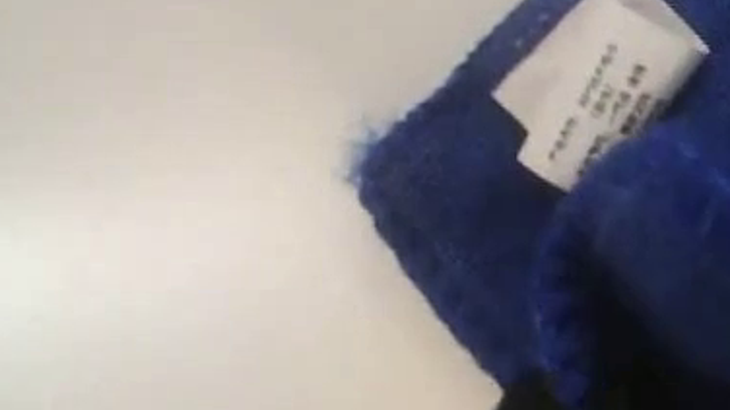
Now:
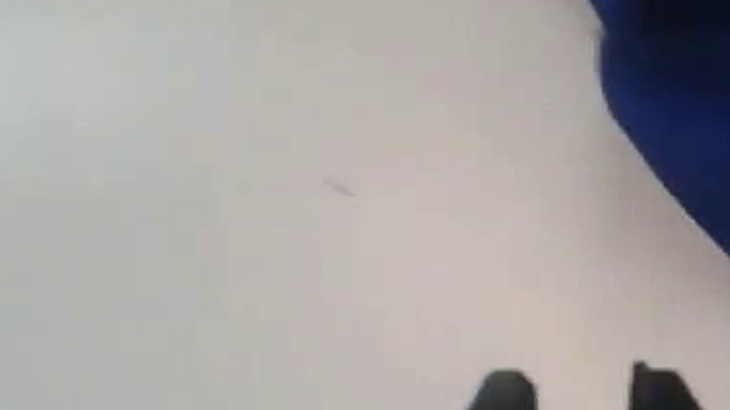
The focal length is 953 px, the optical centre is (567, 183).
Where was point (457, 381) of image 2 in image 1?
out of view
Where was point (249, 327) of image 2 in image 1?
out of view
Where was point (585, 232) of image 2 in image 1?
out of view
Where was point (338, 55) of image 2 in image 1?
out of view
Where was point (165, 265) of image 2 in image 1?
out of view
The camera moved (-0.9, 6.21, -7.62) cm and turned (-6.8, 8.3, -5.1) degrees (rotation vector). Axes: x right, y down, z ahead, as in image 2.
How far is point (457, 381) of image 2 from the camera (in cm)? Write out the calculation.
Match in image 1: out of view, so can't triangulate
Depth by eye ≈ 23.5 cm
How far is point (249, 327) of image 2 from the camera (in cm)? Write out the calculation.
Match in image 1: out of view, so can't triangulate
Depth by eye ≈ 24.5 cm
